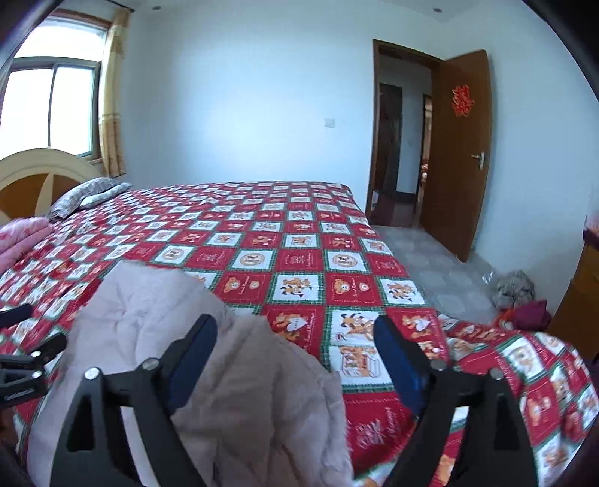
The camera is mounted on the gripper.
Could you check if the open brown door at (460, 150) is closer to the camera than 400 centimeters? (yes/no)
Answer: Yes.
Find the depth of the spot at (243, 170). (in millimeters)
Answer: 2071 millimeters.
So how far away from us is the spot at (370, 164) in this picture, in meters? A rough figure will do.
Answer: 2.08 meters.
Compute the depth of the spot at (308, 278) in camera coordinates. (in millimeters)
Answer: 416 millimeters.
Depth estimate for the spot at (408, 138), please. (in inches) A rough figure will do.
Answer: 130 inches.
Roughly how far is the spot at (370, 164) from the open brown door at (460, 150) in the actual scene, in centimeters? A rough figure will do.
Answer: 96 centimeters.
